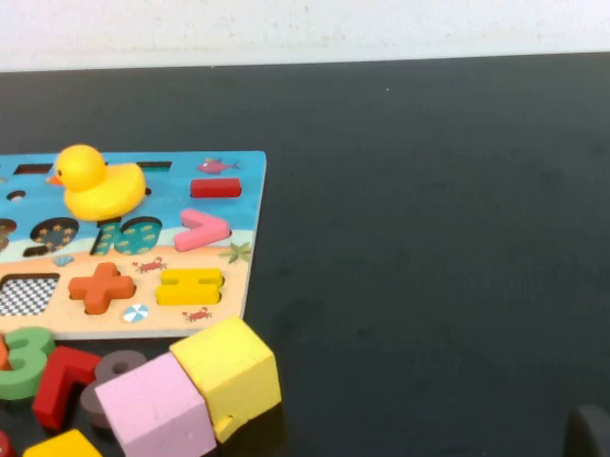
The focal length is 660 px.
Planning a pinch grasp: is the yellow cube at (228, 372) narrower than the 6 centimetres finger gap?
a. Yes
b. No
a
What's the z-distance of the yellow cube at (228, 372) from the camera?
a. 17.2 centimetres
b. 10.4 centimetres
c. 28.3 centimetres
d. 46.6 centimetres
c
